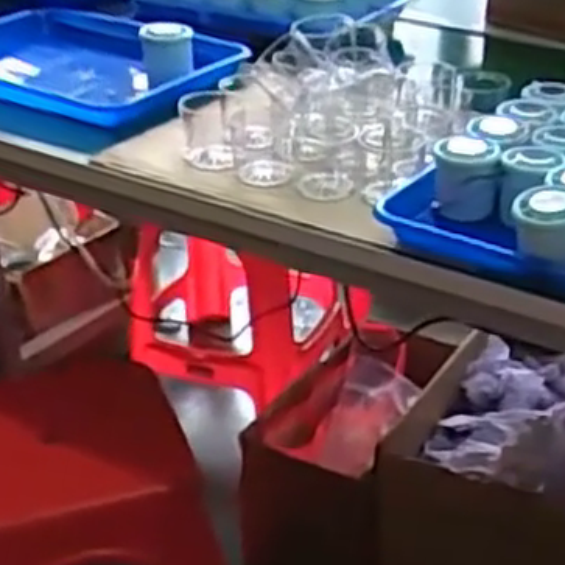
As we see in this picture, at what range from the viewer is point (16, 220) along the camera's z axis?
2.047m

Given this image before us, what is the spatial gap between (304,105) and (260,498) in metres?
0.657

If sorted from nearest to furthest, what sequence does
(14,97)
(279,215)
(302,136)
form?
(279,215) → (302,136) → (14,97)

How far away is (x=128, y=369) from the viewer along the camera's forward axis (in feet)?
4.128

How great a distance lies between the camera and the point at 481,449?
1265 mm

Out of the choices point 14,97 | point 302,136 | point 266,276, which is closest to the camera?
point 302,136

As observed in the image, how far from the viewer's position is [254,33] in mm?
1265

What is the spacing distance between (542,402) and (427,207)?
70.7 centimetres

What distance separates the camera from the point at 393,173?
0.948 meters

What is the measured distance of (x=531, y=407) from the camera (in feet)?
4.639

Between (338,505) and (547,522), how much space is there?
0.310 m

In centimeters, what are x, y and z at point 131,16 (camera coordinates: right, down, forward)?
(-18.4, -33.1, 134.2)

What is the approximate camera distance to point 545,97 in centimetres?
94.3

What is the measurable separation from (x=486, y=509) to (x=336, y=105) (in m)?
0.517

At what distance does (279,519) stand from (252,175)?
0.621 m

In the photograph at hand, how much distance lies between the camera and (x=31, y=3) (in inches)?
54.43

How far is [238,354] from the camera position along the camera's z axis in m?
1.859

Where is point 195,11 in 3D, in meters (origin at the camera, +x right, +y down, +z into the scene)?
(-0.103, -0.334, 1.319)

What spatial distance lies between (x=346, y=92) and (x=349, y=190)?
4.65 inches

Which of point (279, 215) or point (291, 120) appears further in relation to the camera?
point (291, 120)

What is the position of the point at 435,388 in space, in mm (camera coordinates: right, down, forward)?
(214, 148, 1382)

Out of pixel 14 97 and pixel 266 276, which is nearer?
pixel 14 97

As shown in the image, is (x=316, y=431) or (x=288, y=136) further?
(x=316, y=431)
